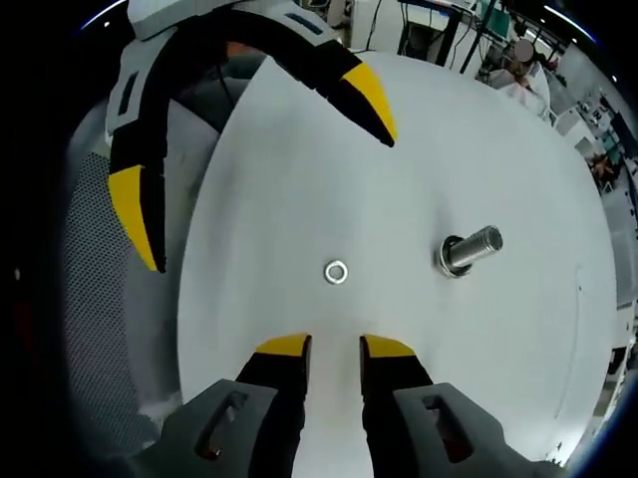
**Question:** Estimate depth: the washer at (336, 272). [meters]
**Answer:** The depth of the washer at (336, 272) is 0.167 meters.

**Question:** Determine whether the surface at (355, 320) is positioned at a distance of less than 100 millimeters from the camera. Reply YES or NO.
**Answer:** NO

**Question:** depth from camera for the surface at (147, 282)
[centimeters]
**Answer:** The camera sees the surface at (147, 282) at a depth of 14.6 centimeters.

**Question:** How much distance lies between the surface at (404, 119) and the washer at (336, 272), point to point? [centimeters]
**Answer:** The segment joining the surface at (404, 119) and the washer at (336, 272) has a length of 20.7 centimeters.

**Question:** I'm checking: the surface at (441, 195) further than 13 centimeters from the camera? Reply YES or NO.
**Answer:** YES

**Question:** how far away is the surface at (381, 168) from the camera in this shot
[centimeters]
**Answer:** The z-distance from the camera to the surface at (381, 168) is 19.5 centimeters.

